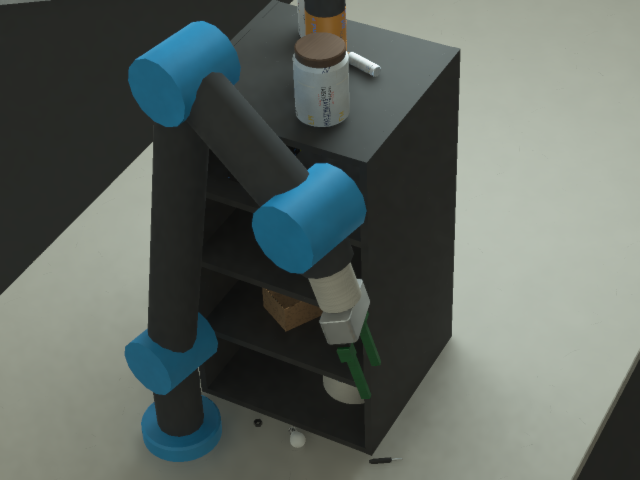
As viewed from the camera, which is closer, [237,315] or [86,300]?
[237,315]

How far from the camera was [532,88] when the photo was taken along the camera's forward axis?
330.8 cm

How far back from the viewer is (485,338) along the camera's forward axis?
2.732 meters

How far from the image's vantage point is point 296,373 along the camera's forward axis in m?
2.665

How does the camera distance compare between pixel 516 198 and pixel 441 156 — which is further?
pixel 516 198

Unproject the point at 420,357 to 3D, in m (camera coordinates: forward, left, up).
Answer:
(2.612, -0.171, -0.200)

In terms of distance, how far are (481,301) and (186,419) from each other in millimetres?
619

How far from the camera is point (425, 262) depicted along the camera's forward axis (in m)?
2.489

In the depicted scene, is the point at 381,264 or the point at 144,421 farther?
the point at 144,421

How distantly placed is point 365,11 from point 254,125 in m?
1.639

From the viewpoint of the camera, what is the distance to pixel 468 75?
335.3 centimetres

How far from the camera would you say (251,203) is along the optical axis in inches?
91.06

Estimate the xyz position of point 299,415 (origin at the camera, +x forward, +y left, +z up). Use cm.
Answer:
(259.0, 3.5, -29.6)

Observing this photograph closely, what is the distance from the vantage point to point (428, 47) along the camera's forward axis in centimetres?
234.8

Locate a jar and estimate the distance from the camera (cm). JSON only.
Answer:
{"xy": [321, 80], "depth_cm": 214.0}

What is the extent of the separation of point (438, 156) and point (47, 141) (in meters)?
2.370

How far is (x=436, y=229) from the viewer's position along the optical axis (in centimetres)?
249.0

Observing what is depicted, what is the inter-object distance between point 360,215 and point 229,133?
0.199 metres
